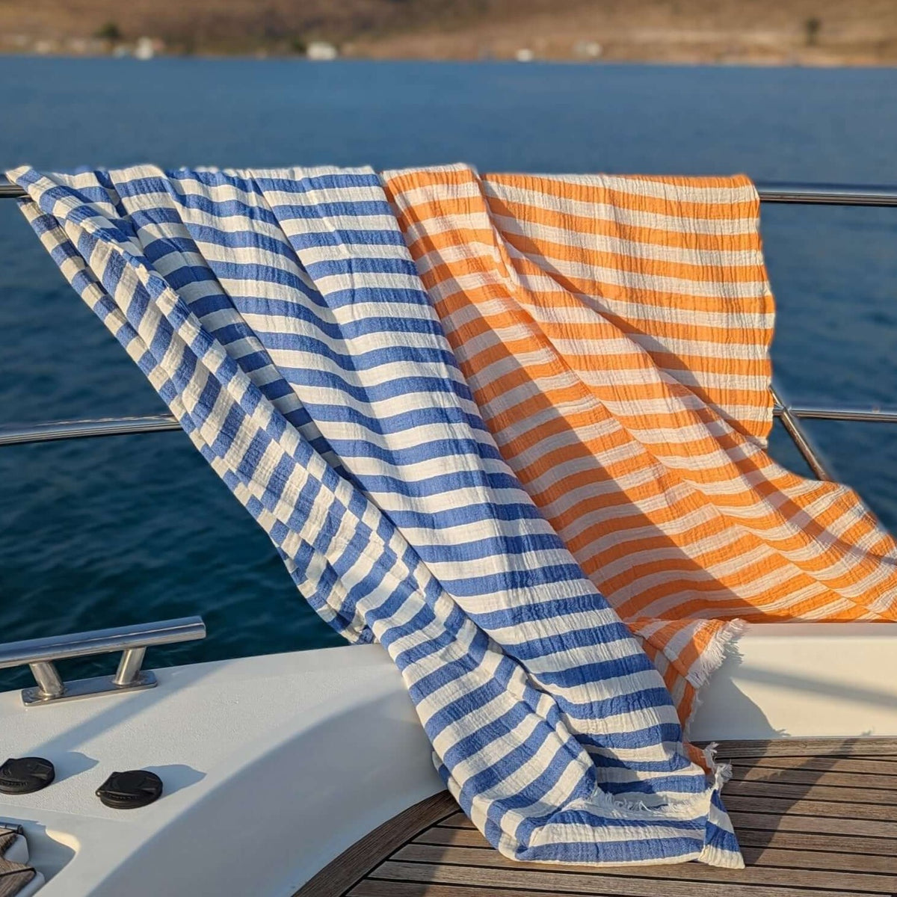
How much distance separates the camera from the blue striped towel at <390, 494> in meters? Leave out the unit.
2.2

